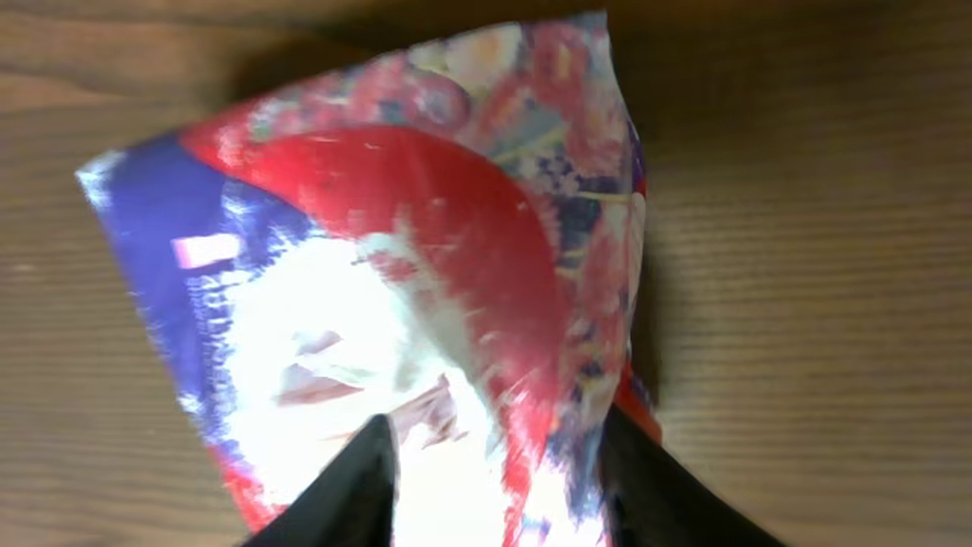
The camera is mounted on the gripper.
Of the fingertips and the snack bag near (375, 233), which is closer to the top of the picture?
The snack bag near (375, 233).

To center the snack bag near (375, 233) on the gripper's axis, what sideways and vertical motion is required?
Left 1.8 cm and up 4.2 cm.

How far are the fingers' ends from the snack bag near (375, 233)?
Approximately 4.6 cm.

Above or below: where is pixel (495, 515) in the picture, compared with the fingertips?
Below.

